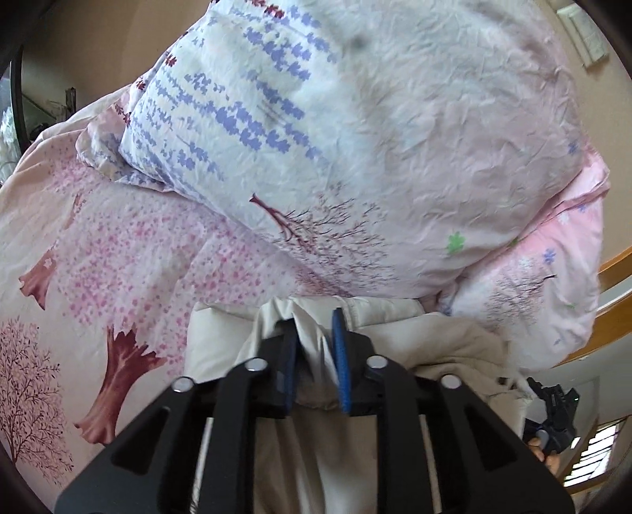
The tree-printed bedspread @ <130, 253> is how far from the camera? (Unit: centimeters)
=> Seen from the camera, the tree-printed bedspread @ <130, 253> lies at a depth of 15.1 cm.
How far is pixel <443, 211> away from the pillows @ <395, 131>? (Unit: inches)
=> The segment joining pixel <443, 211> and the pillows @ <395, 131> has a length of 3.1 in.
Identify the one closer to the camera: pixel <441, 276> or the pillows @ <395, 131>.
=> Of pixel <441, 276> and the pillows @ <395, 131>, the lower depth value goes to the pillows @ <395, 131>.
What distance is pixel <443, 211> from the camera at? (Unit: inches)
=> Relative to the camera, pixel <443, 211> sits at a depth of 7.0 in.
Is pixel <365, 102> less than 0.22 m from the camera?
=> yes
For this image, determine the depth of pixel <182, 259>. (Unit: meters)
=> In camera coordinates, pixel <182, 259> has a depth of 0.177 m.
